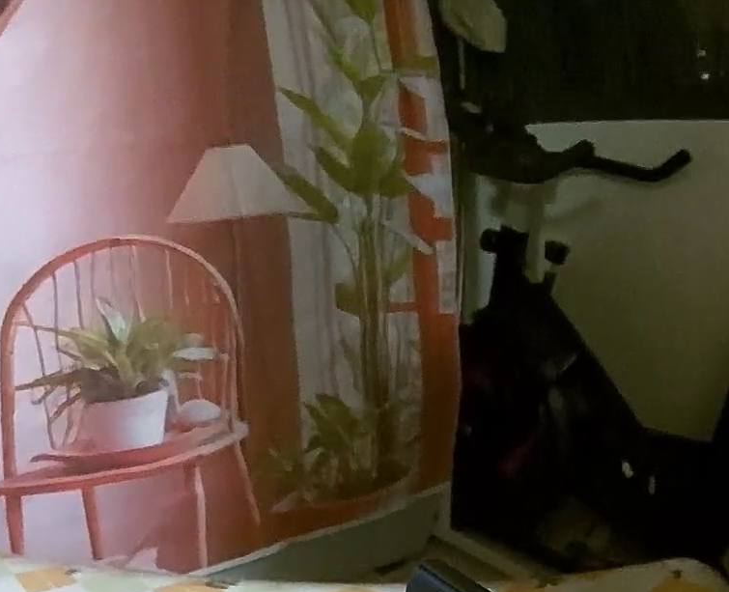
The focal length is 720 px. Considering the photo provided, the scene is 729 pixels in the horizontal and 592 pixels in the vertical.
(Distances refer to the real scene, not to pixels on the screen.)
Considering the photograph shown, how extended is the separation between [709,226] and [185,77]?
3.530 ft

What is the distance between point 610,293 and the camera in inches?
63.95

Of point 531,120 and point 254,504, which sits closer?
point 254,504

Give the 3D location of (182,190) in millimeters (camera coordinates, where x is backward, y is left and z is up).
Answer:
(-1120, 285, 171)

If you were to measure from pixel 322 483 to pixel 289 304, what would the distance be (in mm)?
355

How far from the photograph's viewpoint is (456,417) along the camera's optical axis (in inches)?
60.96

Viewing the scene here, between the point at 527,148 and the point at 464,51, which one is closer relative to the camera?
the point at 527,148

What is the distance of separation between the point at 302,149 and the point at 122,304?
1.396ft

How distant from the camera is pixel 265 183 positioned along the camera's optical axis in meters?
1.217

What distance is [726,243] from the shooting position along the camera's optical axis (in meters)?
1.378

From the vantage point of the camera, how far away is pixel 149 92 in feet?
3.515

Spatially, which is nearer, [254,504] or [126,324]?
[126,324]

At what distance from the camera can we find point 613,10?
5.375 ft

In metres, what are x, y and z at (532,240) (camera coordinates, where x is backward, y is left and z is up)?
(-1.504, -0.360, 0.121)

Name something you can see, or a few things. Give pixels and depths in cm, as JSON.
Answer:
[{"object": "printed backdrop", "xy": [61, 156], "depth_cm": 99.1}, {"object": "dark exercise bike", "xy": [583, 407], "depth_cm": 142.2}]

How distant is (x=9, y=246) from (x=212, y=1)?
0.533 metres

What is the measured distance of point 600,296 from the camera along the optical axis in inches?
65.01

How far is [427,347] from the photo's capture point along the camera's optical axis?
4.842 ft
